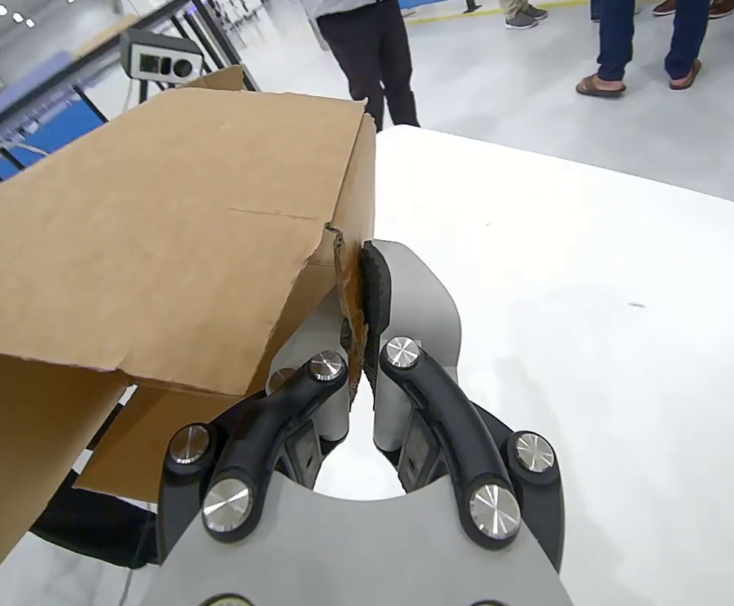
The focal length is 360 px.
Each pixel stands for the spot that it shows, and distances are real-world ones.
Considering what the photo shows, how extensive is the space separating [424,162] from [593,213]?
28.6cm

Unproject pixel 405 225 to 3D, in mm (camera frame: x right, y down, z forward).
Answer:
(49, -104, 498)

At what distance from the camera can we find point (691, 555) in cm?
20.1

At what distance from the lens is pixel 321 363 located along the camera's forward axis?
0.282 feet

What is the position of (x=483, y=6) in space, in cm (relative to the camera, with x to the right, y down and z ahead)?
(103.0, -263.8, 291.0)

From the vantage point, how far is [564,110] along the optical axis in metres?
1.588

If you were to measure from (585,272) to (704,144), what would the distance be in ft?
4.482

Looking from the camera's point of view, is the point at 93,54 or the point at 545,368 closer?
the point at 545,368

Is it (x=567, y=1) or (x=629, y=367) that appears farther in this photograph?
(x=567, y=1)

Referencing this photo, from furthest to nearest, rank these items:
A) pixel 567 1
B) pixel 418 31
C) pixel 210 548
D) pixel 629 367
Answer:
pixel 418 31 → pixel 567 1 → pixel 629 367 → pixel 210 548

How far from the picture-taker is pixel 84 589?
1198 mm

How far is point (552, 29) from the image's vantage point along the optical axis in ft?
7.109

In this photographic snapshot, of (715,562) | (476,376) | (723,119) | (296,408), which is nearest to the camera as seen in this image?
(296,408)

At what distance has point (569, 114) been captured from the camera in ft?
5.116

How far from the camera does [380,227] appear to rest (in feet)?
1.700

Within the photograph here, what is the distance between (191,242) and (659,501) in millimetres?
293

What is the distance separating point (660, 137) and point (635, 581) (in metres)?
1.600

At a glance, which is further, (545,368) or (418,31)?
(418,31)

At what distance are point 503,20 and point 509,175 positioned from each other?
3.184m

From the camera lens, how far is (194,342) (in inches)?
2.61

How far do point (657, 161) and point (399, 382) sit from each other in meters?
1.594

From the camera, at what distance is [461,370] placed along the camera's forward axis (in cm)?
33.5

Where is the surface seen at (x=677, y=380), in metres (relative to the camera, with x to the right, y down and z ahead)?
(0.220, 0.057, 0.253)
